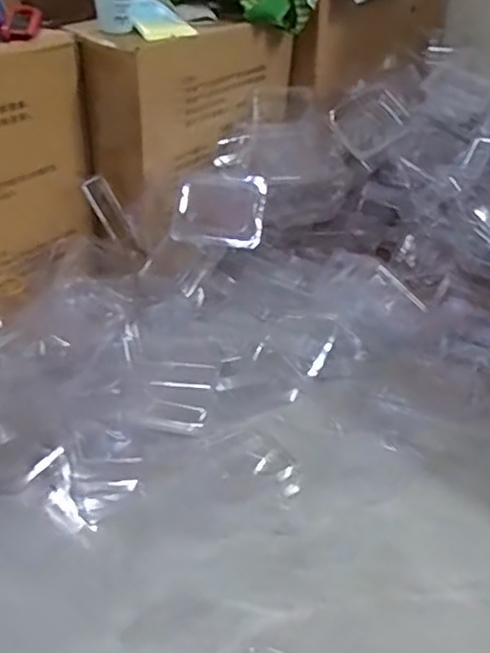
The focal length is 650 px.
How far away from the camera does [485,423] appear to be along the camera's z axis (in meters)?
0.598

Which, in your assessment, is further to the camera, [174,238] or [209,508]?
[174,238]

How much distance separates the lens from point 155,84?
2.066ft

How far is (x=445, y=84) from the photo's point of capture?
2.443 feet

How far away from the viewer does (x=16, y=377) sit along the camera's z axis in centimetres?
60.7

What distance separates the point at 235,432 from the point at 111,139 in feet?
1.080

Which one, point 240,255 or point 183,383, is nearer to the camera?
point 183,383

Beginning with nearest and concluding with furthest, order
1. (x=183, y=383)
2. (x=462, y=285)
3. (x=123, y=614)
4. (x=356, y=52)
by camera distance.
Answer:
1. (x=123, y=614)
2. (x=183, y=383)
3. (x=462, y=285)
4. (x=356, y=52)

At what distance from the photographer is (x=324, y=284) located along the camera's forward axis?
0.739m

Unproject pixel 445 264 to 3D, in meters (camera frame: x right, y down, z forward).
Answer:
(0.227, -0.071, 0.733)

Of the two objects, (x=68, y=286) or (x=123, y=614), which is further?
(x=68, y=286)

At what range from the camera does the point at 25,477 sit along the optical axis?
522 mm

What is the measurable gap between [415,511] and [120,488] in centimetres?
23.4

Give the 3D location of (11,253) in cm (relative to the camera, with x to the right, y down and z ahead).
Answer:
(-23.0, -7.3, 64.6)

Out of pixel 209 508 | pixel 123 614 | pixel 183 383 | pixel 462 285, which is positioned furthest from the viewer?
pixel 462 285

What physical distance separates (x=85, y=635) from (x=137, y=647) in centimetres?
3.4

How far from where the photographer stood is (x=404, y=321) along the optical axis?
69.2 centimetres

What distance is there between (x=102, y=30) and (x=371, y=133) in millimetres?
324

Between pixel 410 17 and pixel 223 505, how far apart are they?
2.482 ft

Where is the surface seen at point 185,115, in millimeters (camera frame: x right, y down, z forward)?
(-63, -225, 688)

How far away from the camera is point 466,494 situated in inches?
21.17

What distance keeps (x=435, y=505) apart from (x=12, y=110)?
19.75 inches

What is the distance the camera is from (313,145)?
718 millimetres
